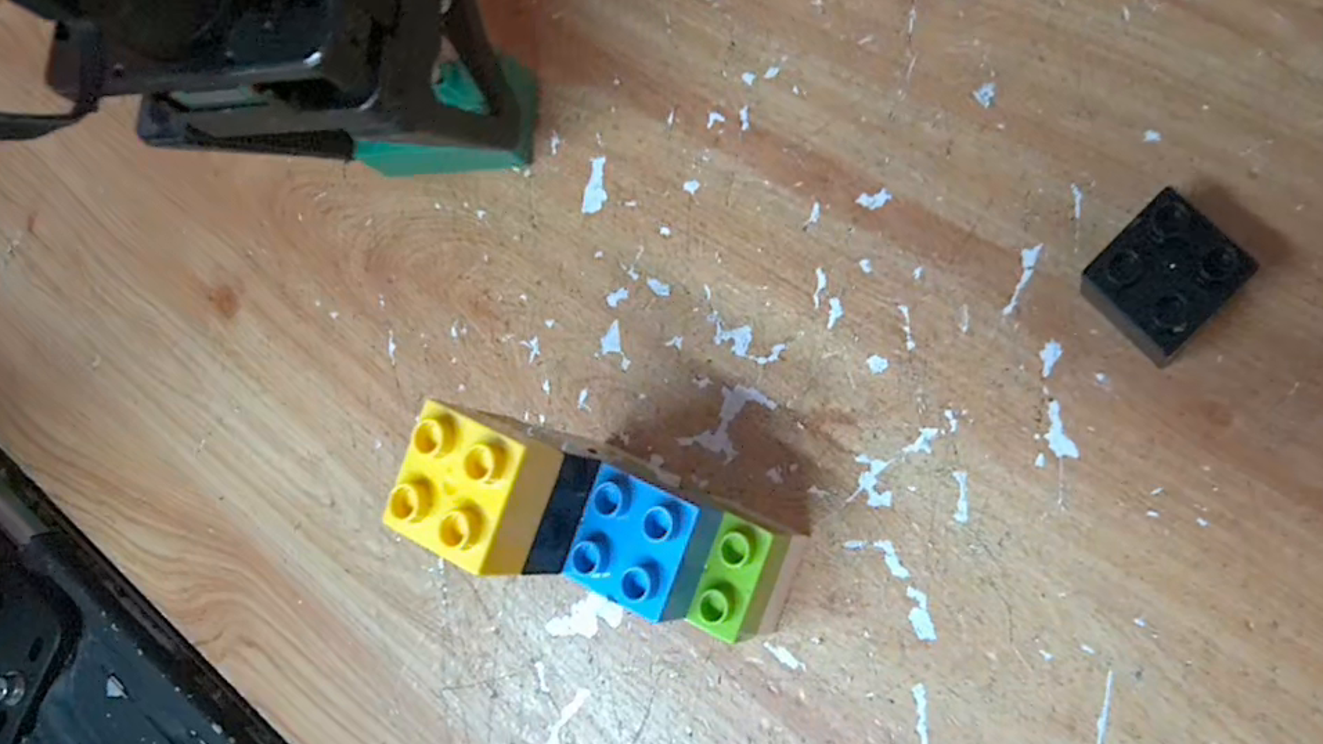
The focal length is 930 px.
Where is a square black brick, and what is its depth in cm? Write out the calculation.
Pixel: (1170, 268)
Edge pixels: (1122, 233), (1210, 317)
Apparent size = sqrt((1210 - 1122)**2 + (317 - 233)**2) = 122 px
True size ~ 3.1 cm
Depth = focal length * true size / apparent size = 930 * 3.1 / 122 = 23.6 cm
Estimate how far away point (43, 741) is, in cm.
40.0
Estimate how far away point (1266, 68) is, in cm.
26.4
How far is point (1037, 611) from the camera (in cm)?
27.0
